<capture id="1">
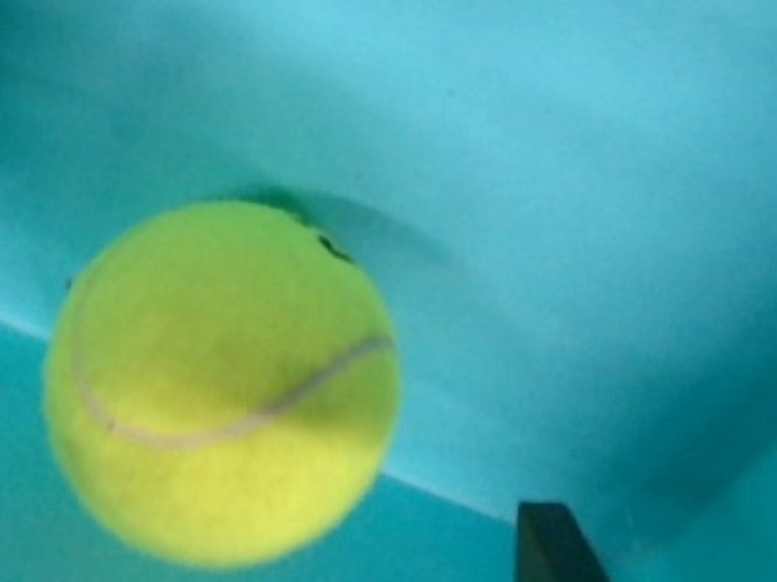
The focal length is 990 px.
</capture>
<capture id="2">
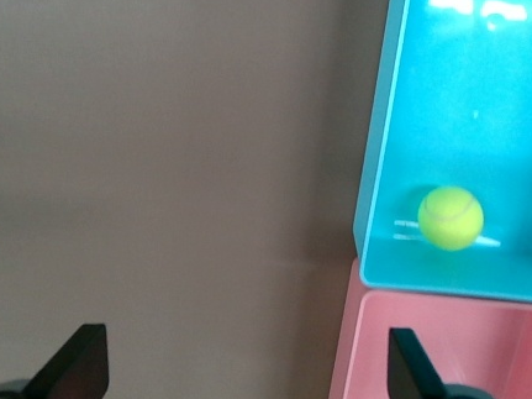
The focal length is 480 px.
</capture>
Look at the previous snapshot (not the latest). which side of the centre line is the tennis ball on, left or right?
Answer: left
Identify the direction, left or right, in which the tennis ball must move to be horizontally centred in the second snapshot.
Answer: left
